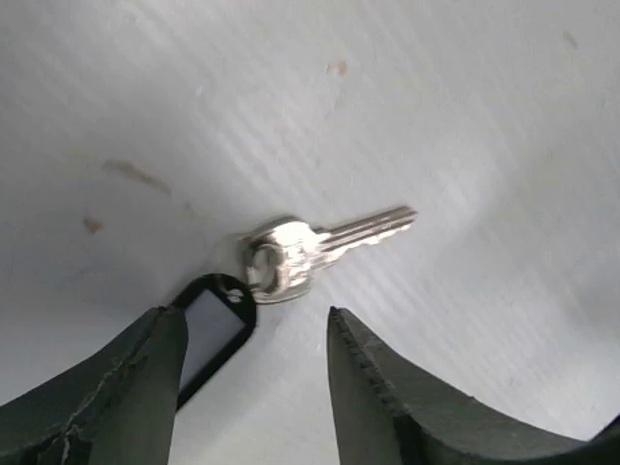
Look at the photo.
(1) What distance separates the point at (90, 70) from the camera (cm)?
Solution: roughly 12.1 centimeters
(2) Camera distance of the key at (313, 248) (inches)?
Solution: roughly 6.4 inches
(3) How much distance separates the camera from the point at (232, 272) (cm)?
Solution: roughly 15.5 centimeters
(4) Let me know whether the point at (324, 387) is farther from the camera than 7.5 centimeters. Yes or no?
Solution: yes
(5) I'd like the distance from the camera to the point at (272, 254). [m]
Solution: roughly 0.158 meters
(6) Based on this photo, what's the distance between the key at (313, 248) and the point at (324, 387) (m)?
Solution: roughly 0.050 meters
